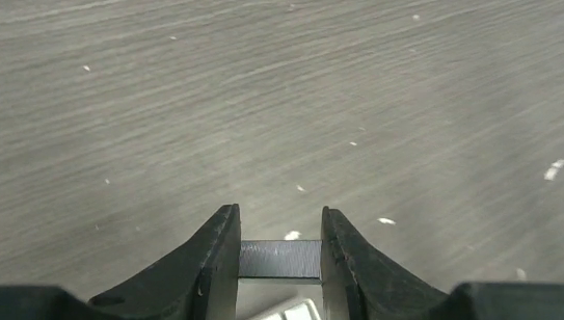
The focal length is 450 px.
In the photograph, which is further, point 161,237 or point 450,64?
point 450,64

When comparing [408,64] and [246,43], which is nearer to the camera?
[246,43]

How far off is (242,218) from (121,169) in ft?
0.210

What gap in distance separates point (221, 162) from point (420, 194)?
0.429 feet

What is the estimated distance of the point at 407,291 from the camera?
0.261 ft

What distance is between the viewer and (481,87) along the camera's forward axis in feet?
1.046

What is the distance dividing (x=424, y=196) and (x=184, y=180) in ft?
0.501

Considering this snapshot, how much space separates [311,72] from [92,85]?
117 mm

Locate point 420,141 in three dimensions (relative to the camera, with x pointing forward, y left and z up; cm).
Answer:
(28.7, -8.9, 1.2)

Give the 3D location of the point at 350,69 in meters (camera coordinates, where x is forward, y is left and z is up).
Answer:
(0.271, -0.041, 0.055)

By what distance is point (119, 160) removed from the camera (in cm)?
20.8

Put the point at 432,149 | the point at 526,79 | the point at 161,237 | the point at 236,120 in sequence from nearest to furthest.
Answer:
1. the point at 161,237
2. the point at 236,120
3. the point at 432,149
4. the point at 526,79

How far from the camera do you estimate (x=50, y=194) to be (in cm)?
19.4

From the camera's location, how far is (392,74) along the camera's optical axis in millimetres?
284

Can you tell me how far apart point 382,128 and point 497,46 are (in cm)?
13.0

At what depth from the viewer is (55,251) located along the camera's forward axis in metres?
0.192

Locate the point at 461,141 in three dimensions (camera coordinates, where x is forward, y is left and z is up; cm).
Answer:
(30.3, -12.2, 1.2)

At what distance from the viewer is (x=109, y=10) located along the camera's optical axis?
8.43 inches

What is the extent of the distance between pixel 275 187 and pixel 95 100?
9.9cm

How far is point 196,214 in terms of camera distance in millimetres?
220

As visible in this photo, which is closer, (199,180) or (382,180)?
(199,180)

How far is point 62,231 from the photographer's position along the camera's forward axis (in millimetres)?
194

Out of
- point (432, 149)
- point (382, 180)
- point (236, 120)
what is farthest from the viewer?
point (432, 149)
